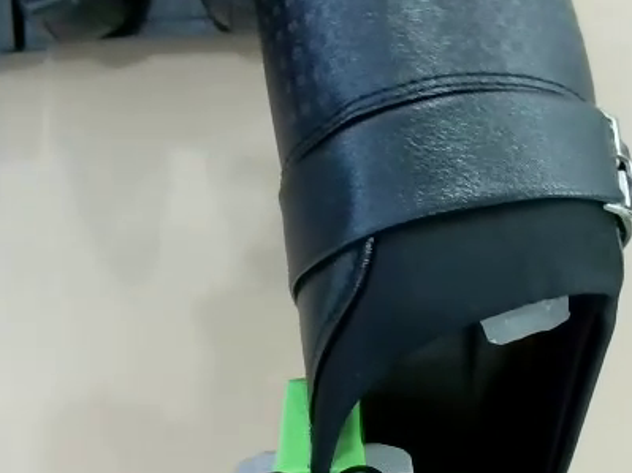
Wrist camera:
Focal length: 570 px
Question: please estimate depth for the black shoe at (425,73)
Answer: approximately 0.100 m

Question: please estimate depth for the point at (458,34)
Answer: approximately 0.101 m

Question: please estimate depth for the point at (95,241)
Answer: approximately 0.403 m

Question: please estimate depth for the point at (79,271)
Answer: approximately 0.403 m

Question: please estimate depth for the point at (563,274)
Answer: approximately 0.095 m

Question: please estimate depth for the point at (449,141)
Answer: approximately 0.097 m

